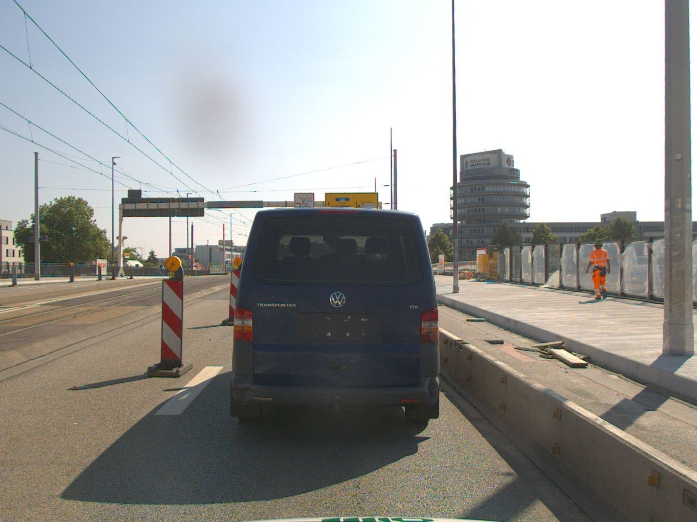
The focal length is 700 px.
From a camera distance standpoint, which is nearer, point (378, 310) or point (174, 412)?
point (378, 310)

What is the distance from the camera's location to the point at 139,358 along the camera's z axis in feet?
34.6

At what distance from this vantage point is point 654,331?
1310 cm

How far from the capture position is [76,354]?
1072 centimetres

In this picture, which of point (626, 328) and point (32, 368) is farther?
point (626, 328)

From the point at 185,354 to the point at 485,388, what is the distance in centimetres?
533

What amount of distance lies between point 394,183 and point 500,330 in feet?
132

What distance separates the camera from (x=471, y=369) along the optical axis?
26.8ft

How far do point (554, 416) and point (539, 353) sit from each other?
7412 millimetres

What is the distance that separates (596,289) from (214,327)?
12639 millimetres

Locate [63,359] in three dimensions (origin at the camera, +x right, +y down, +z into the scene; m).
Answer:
(-4.17, 1.37, 10.24)

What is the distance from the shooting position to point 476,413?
7205mm

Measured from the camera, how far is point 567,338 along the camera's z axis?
12.9 metres

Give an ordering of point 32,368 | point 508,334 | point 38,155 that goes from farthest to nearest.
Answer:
point 38,155
point 508,334
point 32,368

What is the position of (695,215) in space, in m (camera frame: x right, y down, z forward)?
(5.12, -0.63, 10.43)

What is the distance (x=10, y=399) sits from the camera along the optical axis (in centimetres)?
738

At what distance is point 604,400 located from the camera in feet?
25.9

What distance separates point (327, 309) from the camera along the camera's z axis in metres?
5.78

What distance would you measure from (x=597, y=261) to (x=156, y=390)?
17.0 m

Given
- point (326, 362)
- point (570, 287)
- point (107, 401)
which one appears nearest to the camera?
point (326, 362)

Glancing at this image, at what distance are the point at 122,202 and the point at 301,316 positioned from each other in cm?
7644

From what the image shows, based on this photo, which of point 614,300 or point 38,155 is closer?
point 614,300

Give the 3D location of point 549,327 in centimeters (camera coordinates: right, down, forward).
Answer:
(406, 128, 1431)
